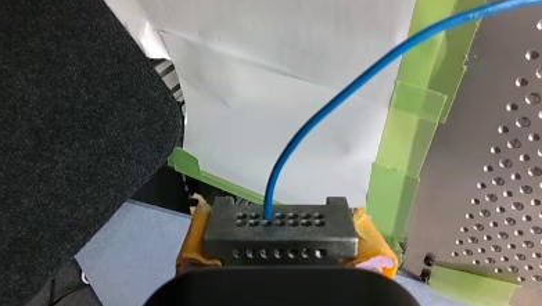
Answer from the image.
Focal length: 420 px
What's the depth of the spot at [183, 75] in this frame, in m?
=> ~0.499 m
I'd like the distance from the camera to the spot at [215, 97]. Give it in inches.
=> ~18.9 in
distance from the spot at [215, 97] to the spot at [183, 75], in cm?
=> ~5.2 cm
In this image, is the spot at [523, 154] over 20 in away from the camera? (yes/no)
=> no
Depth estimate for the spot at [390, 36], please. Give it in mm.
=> ~304 mm
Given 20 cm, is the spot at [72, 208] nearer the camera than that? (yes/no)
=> no
